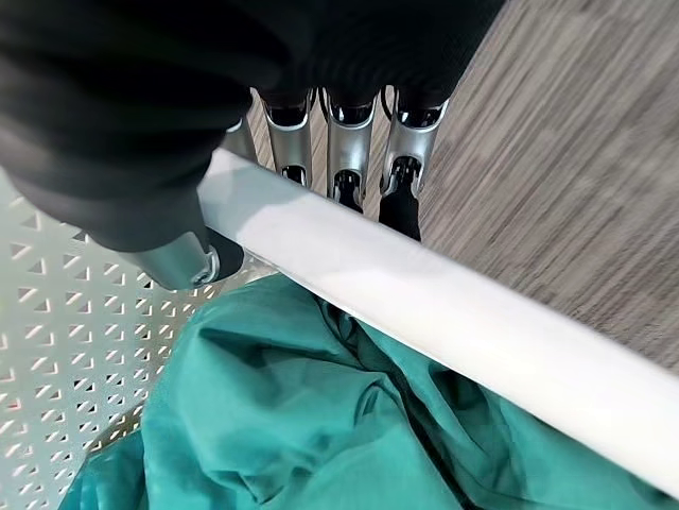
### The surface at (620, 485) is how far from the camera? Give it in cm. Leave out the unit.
10

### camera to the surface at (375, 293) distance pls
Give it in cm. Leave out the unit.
8

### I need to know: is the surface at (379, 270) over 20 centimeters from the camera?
no

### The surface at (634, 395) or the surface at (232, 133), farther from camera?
surface at (232, 133)

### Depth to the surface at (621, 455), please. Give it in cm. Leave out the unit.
8

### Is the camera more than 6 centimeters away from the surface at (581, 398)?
yes

